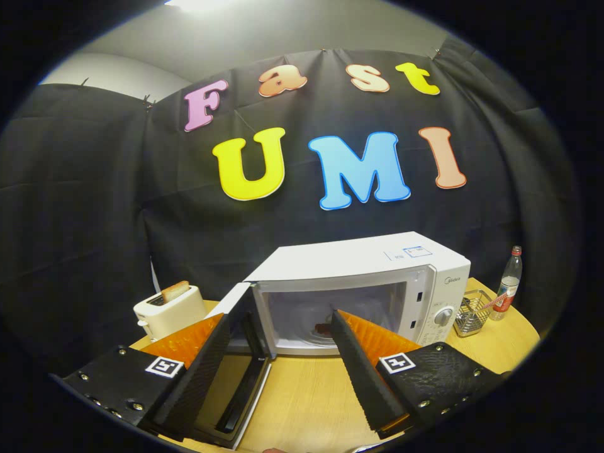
Question: Compared with the white microwave at (375, 277), is the white toaster at (170, 311) farther from the camera?
Answer: Yes

Question: Give me the range from the camera to the spot at pixel (395, 201). (in centimetres) Just the number.
Answer: 68.5

Question: Of the two, the spot at pixel (265, 321) and the spot at pixel (114, 318), which is closest to the camera?
Answer: spot at pixel (265, 321)

Question: Find which of the spot at pixel (314, 265) and the spot at pixel (387, 148) lies farther from the camera.
Answer: spot at pixel (387, 148)

Question: How far back from the lens is the spot at pixel (391, 126)? (in centimetres) Just the number.
Answer: 65.6

Question: The white microwave at (375, 277) from the white toaster at (170, 311), distance? (in centimetres) Just the number.
Answer: 47.2

